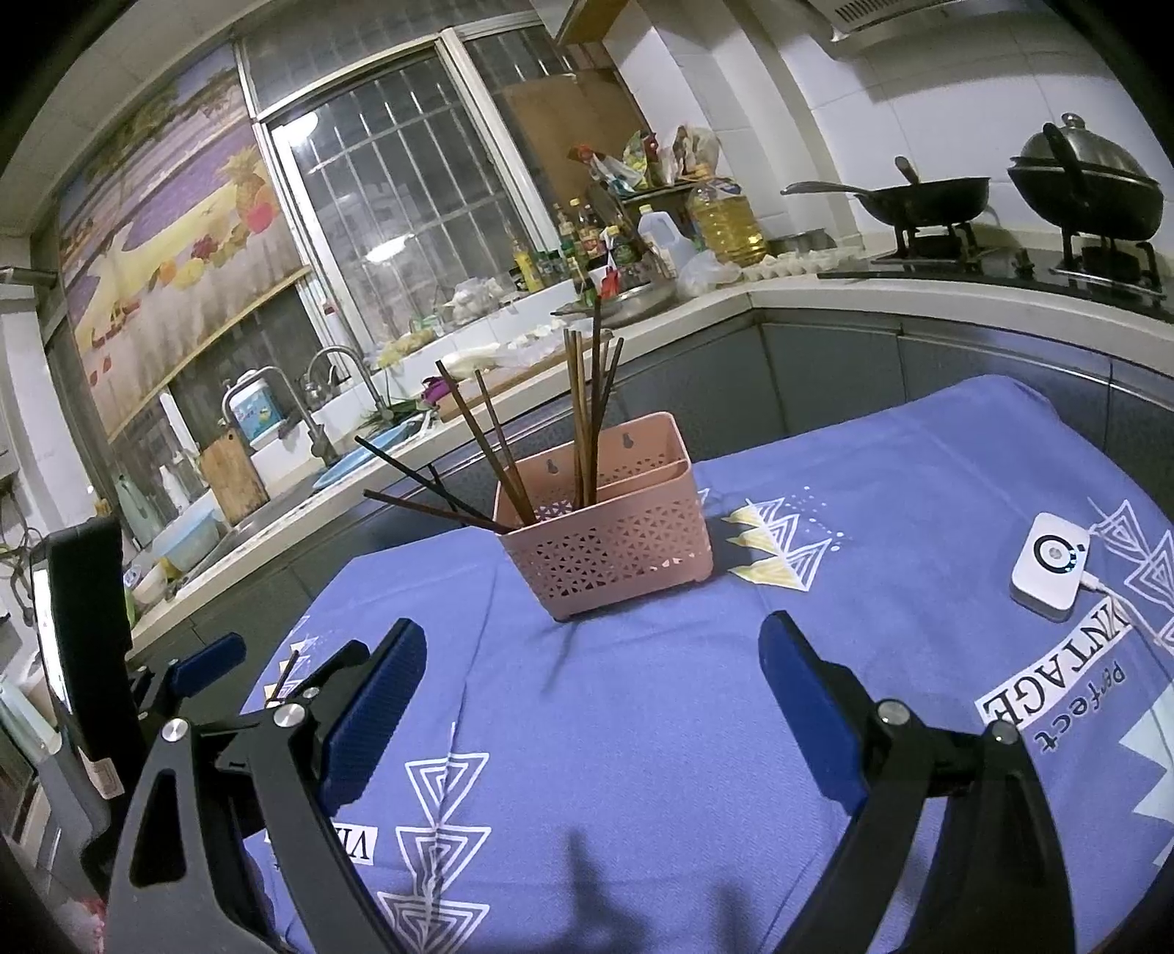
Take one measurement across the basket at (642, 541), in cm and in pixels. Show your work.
Actual span ≈ 15.6 cm
Edges: (504, 546), (696, 491)
Span in pixels = √((696 − 504)² + (546 − 491)²) = 200 px
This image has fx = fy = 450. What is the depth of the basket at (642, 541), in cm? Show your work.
Depth = focal length × actual span / span in pixels = 450 × 15.6 / 200 = 35.1 cm
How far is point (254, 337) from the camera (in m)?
1.09
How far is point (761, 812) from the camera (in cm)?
19.8
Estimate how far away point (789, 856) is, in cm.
16.8
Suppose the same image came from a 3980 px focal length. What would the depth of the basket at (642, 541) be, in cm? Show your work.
Depth = focal length × actual span / span in pixels = 3980 × 15.6 / 200 = 310.4 cm
